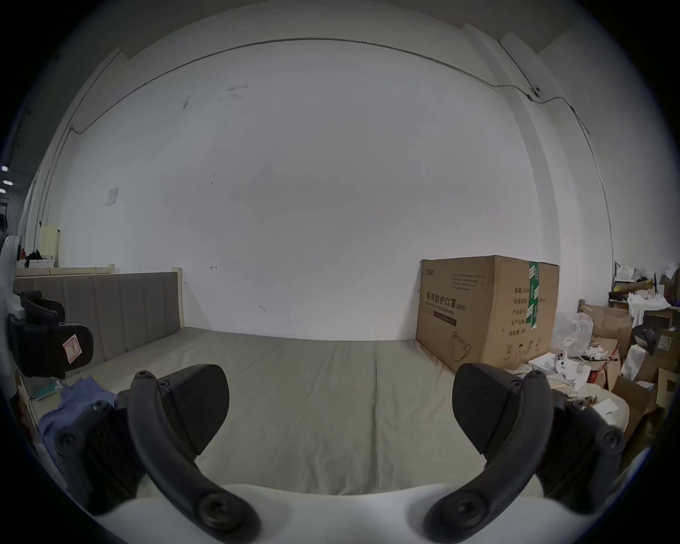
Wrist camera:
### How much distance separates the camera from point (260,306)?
Roughly 110.1 cm.

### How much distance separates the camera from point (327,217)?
Roughly 110.6 cm.

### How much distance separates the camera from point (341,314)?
Roughly 113.0 cm.

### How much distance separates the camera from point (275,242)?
Roughly 109.5 cm.

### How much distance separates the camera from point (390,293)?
Roughly 114.7 cm.

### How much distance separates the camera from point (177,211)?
Roughly 103.8 cm.

